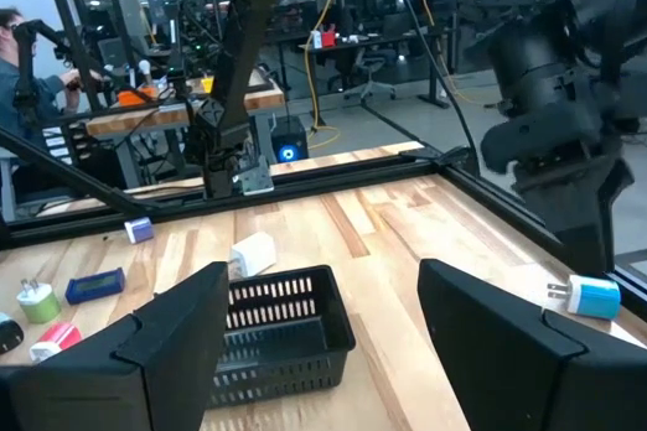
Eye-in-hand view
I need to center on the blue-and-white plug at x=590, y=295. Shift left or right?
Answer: Looks like right.
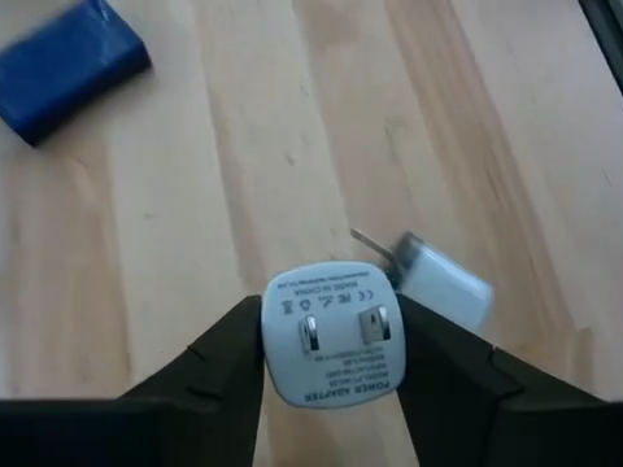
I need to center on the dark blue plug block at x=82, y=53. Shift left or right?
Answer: Looks like left.
